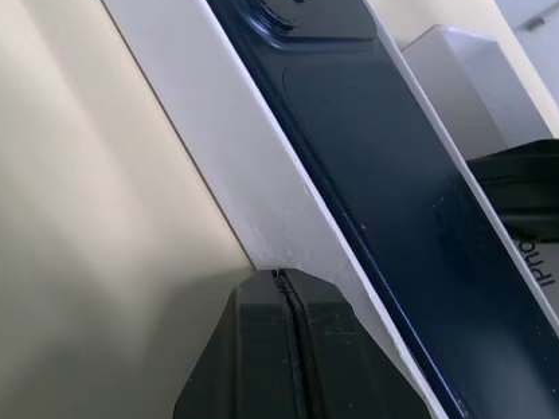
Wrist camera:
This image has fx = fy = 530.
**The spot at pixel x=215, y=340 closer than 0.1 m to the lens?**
Yes

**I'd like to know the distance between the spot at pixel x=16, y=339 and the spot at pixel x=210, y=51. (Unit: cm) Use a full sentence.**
As the crow flies, the spot at pixel x=16, y=339 to the spot at pixel x=210, y=51 is 6.0 cm.

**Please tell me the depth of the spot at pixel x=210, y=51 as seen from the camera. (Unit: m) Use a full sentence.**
The spot at pixel x=210, y=51 appears at a camera distance of 0.099 m.

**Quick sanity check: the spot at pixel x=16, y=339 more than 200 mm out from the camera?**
No

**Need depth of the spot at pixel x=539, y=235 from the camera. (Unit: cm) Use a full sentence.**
The distance between the lens and the spot at pixel x=539, y=235 is 17.2 cm.

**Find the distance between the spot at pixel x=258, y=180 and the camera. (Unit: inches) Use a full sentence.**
Seen from the camera, the spot at pixel x=258, y=180 lies at a depth of 4.0 in.

